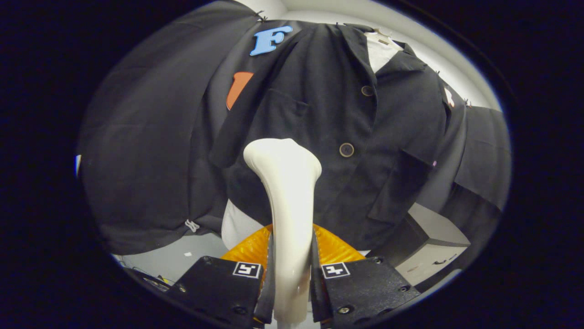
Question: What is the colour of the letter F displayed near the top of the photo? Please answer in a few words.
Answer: Light blue

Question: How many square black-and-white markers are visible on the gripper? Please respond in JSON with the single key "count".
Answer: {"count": 2}

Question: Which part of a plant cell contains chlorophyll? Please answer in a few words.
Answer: The chloroplast

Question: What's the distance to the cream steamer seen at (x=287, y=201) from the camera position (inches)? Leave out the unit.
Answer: 4.9

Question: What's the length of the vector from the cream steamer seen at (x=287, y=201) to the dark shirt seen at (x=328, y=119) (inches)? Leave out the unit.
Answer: 6.2

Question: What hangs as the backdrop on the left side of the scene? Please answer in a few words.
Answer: Dark fabric

